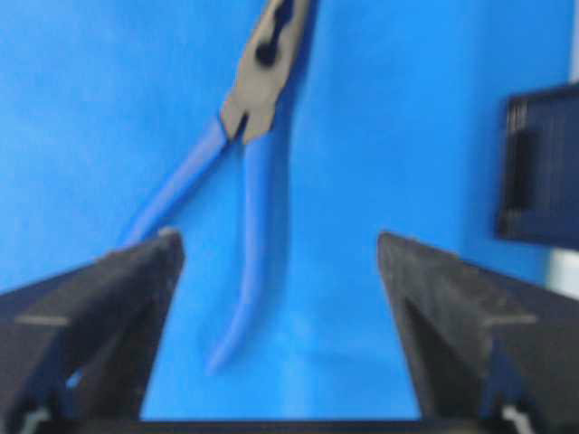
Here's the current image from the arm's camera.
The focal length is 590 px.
What is the distance between the camera and the surface at <317, 390>?
Answer: Around 22.0 cm.
How much distance separates the camera from the surface at <316, 85>?
Answer: Around 21.4 cm.
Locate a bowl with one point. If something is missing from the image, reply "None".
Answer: None
Point to the nipper, then give the depth in cm. If something is missing from the image, reply "None".
Answer: <249, 181>, 21.3 cm
